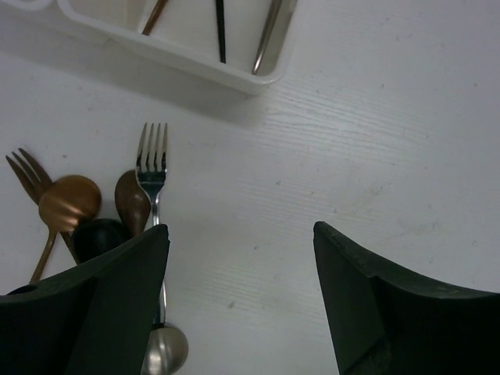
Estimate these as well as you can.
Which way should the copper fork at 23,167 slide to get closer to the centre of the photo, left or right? Right.
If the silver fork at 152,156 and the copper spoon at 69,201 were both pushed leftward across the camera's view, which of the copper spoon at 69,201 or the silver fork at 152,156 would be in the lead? The copper spoon.
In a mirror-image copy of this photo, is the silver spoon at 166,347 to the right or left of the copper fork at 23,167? Left.
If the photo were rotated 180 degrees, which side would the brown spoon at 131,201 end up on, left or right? Right.
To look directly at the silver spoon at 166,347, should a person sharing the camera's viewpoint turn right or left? Left.
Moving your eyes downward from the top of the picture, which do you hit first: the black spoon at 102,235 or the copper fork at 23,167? The copper fork.
